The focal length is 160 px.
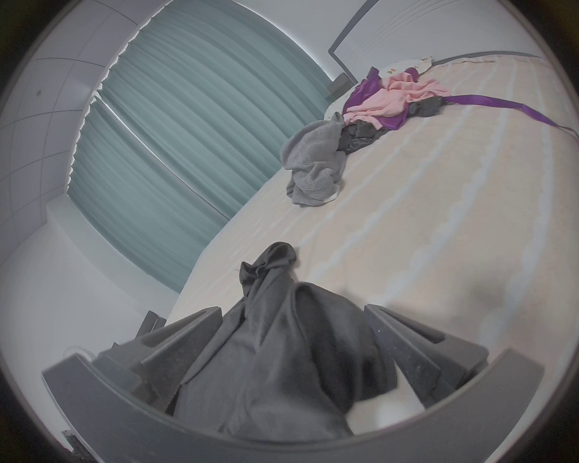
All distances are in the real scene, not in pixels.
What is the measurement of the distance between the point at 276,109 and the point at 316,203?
1385mm

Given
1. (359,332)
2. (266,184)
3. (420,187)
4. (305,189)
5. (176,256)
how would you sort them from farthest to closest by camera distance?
1. (176,256)
2. (266,184)
3. (305,189)
4. (420,187)
5. (359,332)

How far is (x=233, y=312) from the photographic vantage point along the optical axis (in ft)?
0.75

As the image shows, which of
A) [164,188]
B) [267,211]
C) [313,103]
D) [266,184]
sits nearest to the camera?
[267,211]

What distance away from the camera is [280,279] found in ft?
0.62

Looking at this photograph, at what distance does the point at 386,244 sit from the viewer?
0.14 metres

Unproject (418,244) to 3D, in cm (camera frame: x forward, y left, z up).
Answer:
(11.3, -11.4, -1.1)

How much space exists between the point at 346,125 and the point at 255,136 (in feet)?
3.86

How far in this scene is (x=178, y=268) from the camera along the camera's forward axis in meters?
1.84

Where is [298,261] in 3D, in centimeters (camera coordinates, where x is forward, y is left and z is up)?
(22.2, -1.3, -4.3)

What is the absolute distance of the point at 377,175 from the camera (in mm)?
216

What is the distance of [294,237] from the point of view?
27.9 centimetres

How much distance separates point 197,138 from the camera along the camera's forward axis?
119.2 cm

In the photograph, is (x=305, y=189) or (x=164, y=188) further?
(x=164, y=188)

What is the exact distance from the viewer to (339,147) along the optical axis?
0.35m

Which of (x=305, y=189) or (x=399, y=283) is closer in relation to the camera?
(x=399, y=283)

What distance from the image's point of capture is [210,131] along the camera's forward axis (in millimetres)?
1184

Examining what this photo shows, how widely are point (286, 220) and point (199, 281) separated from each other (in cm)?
54.7

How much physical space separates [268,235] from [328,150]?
0.23m

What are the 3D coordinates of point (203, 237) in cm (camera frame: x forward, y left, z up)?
(168.0, 99.0, -6.3)

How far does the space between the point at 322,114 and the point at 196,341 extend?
1.70 meters

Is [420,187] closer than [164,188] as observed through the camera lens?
Yes

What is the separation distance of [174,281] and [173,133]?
1957 millimetres
